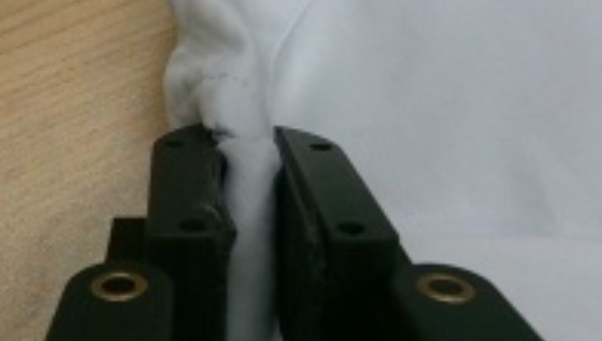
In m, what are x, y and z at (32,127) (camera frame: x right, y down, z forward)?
(-0.048, -0.008, 0.114)

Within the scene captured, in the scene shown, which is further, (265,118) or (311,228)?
(265,118)

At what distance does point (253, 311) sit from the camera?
9.0 centimetres

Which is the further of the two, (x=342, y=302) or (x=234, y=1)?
(x=234, y=1)

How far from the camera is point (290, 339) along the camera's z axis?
0.286 feet

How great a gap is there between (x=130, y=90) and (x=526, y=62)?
0.235ft

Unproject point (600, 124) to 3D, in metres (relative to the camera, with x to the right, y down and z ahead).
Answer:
(0.050, -0.008, 0.123)

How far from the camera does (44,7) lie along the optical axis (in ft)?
0.421

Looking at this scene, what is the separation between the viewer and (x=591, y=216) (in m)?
0.112

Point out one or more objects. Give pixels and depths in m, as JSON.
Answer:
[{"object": "shirt", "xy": [532, 93], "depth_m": 0.123}]

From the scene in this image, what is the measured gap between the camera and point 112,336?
0.205 feet

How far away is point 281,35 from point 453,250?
45 millimetres

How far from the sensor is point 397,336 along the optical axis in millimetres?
72

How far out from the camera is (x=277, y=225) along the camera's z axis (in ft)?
0.314

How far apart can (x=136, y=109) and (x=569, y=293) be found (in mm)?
77

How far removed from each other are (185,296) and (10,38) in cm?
7.5

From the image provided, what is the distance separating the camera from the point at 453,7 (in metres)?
0.132

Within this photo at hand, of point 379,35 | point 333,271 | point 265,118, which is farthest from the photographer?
point 379,35
